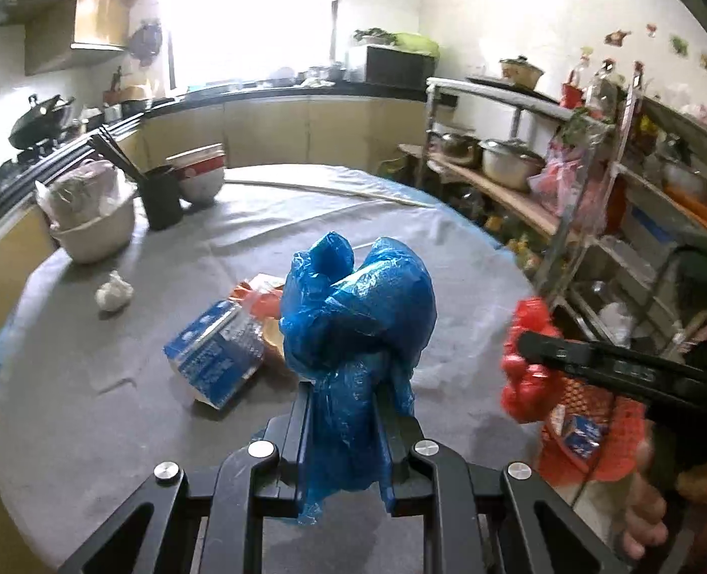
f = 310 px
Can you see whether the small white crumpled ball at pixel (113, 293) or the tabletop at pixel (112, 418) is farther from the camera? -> small white crumpled ball
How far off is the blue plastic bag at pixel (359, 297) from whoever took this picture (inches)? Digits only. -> 4.2
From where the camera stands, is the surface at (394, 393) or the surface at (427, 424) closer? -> surface at (394, 393)
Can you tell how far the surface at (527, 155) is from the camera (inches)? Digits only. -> 30.2
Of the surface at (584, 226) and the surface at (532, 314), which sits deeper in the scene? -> surface at (584, 226)
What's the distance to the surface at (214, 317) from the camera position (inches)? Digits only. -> 10.3
